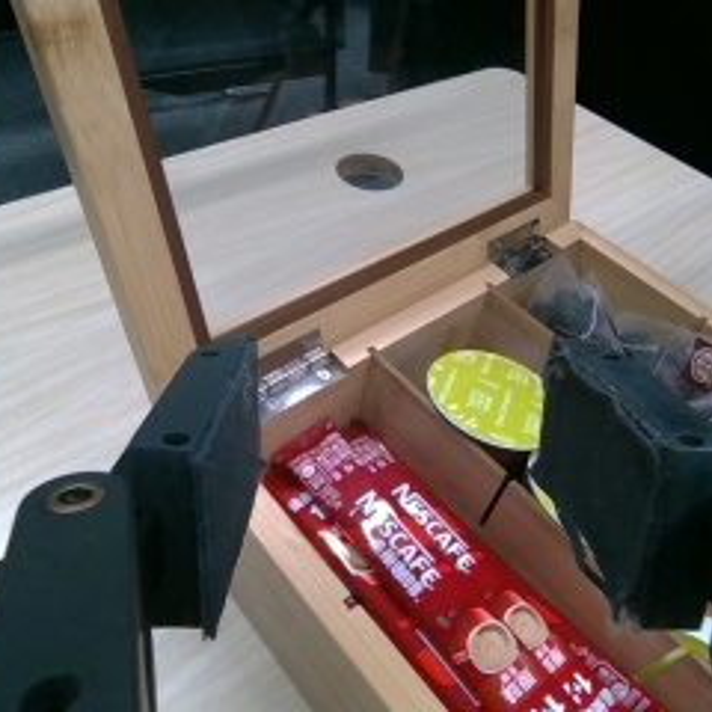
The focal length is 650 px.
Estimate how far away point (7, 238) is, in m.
0.377
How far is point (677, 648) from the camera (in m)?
0.185
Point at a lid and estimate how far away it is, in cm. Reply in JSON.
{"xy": [324, 203], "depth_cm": 23.9}
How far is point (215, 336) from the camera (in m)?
0.221
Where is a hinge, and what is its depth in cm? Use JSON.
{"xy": [301, 366], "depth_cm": 23.8}
